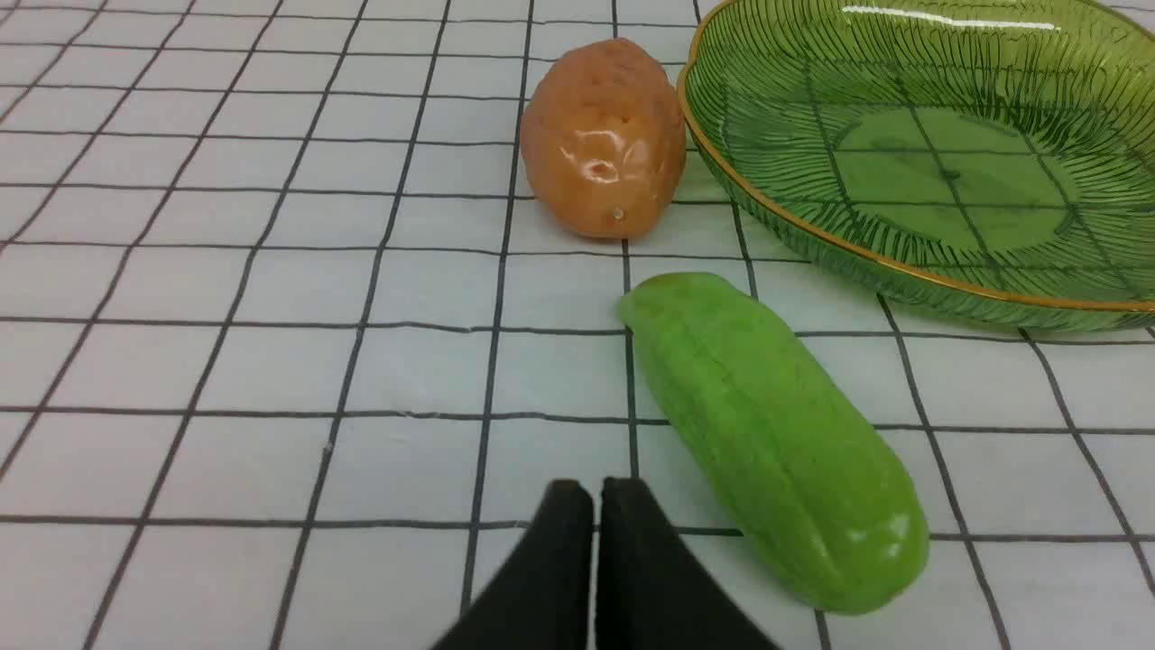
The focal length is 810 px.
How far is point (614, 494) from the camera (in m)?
0.109
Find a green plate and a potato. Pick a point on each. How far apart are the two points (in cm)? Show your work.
Green plate: pixel (924, 132), depth ≈ 38.9 cm
Potato: pixel (603, 127), depth ≈ 28.8 cm
Gap across the image ≈ 15.7 cm
Depth gap = 38.9 − 28.8 = 10.1 cm
Distance = √(gap across the image² + depth gap²) = √(15.7² + 10.1²) = 18.7 cm
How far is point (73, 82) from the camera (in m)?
0.394
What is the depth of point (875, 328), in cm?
29.9
